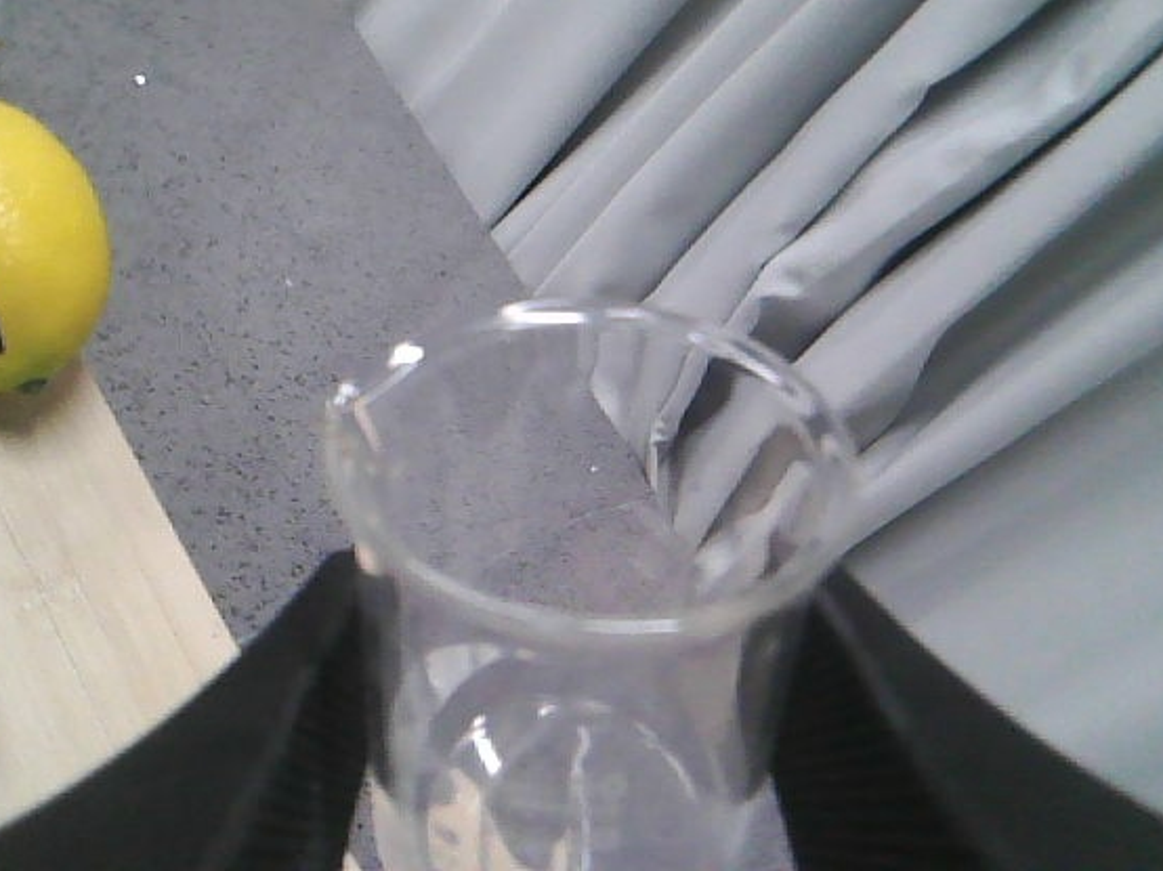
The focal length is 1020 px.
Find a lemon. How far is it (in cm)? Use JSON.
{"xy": [1, 200], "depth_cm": 27.8}
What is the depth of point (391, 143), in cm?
64.2
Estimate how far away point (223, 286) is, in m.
0.45
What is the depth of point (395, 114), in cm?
67.2
